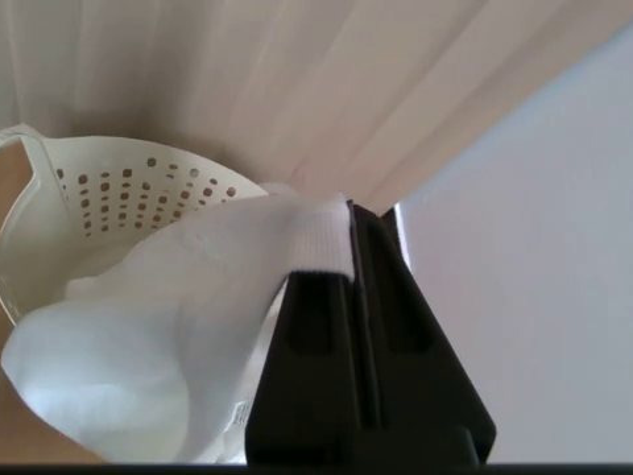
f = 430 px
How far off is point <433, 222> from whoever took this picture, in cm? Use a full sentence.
Measured from the camera, point <433, 222> is 108.3 cm away.
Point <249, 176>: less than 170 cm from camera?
yes
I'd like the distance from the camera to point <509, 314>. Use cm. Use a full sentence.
Looking through the camera, point <509, 314> is about 83.7 cm away.
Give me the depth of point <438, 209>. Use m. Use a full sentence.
The z-distance from the camera to point <438, 209> is 1.072 m.
